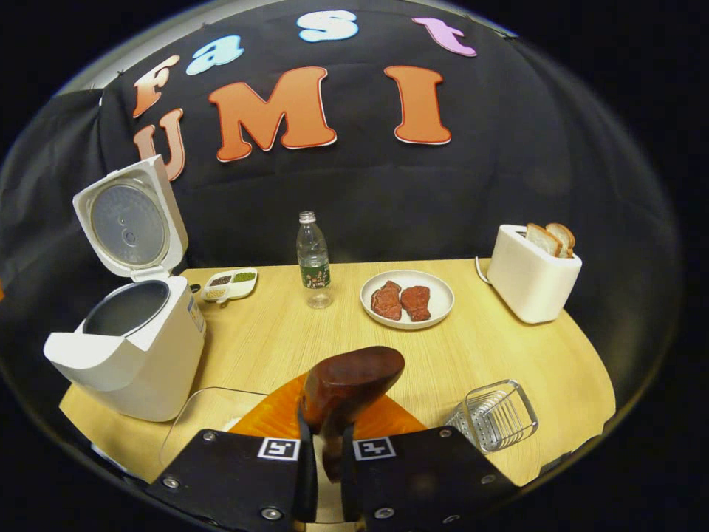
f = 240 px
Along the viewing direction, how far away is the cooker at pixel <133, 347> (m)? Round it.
0.16 m

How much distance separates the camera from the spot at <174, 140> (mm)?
506 mm

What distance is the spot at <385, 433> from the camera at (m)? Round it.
0.08 m

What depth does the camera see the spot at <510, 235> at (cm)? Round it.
44 cm

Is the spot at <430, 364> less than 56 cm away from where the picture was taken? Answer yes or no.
yes

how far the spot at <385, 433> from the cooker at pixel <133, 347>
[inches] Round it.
11 in

